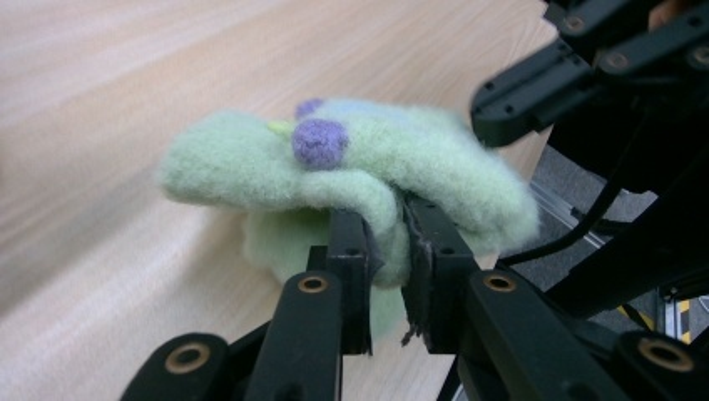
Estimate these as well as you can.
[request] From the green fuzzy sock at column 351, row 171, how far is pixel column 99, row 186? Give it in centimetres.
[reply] Approximately 10.5 cm.
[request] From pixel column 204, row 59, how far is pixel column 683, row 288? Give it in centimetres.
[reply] Approximately 142.1 cm.
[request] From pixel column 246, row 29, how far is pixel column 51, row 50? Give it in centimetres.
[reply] Approximately 9.1 cm.
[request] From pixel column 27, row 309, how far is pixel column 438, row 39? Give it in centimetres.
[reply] Approximately 27.2 cm.
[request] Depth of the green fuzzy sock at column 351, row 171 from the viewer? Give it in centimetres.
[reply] Approximately 8.8 cm.
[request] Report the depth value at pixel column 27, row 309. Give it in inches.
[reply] Approximately 4.3 in.
